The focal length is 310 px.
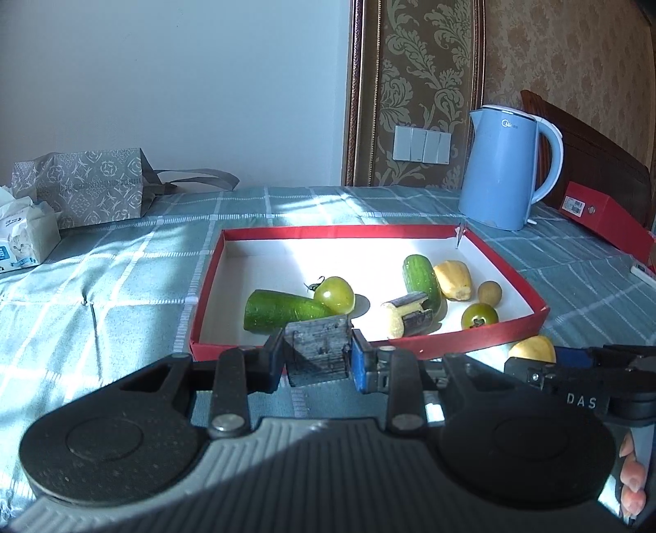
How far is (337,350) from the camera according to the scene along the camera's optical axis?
133 millimetres

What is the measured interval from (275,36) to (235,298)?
0.64 m

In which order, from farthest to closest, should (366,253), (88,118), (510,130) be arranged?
(88,118) → (510,130) → (366,253)

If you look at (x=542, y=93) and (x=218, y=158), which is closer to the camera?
(x=218, y=158)

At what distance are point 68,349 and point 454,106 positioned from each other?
3.027 feet

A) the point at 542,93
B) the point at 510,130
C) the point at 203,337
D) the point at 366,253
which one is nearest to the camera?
the point at 203,337

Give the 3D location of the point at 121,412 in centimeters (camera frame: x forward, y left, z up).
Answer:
(5.4, 4.6, -3.6)

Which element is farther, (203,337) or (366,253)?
(366,253)

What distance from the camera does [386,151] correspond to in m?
0.72

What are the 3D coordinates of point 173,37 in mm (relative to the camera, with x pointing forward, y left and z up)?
(530, 352, 540)

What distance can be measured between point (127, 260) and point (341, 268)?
26.6 cm

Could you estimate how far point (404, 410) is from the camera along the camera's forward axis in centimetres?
6.4

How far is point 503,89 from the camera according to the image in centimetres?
75.0

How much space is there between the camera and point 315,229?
0.36m

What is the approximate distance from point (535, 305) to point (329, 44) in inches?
27.18

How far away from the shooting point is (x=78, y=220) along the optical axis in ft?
1.27

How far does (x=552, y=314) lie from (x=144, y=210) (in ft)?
1.99

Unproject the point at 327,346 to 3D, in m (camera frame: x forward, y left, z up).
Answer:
(0.134, -0.004, -0.039)

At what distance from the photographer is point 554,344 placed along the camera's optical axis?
233 millimetres

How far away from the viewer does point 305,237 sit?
0.36m

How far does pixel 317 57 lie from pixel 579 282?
0.71 m

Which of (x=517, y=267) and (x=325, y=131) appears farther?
(x=325, y=131)

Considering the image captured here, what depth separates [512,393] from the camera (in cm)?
6.2
